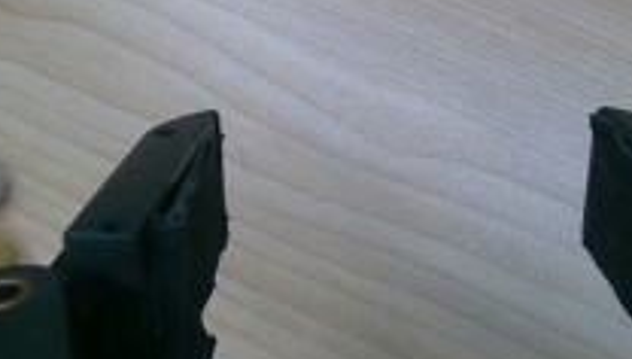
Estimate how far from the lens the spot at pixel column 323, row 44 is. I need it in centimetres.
about 19.5 centimetres
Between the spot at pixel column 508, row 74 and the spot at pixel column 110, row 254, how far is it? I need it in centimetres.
about 14.2 centimetres
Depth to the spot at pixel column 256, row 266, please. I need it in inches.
about 6.9 inches
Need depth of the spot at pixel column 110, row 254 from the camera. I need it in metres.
about 0.070 metres
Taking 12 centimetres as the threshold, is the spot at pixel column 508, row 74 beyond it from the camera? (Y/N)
Y
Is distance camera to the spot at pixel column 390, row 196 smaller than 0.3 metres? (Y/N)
Y
